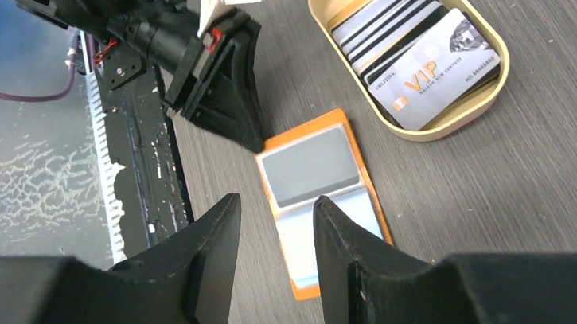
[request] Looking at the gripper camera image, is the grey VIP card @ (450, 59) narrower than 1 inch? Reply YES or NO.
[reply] NO
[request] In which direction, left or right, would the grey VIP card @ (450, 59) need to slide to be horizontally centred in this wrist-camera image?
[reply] Left
